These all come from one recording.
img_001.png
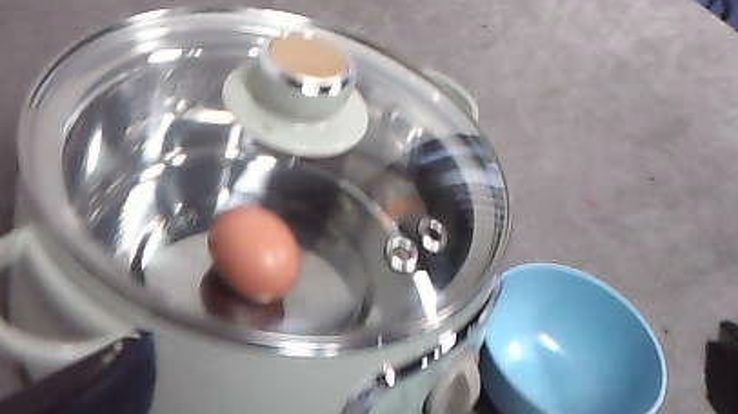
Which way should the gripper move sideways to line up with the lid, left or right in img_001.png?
Left
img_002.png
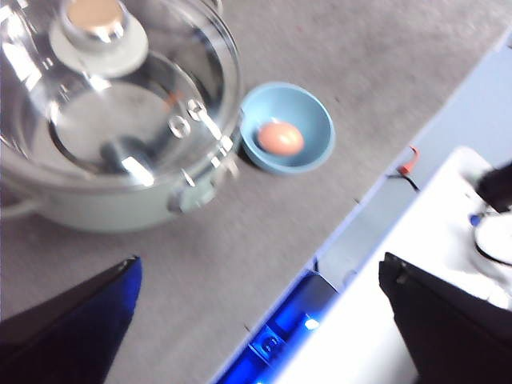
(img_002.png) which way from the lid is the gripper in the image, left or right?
Right
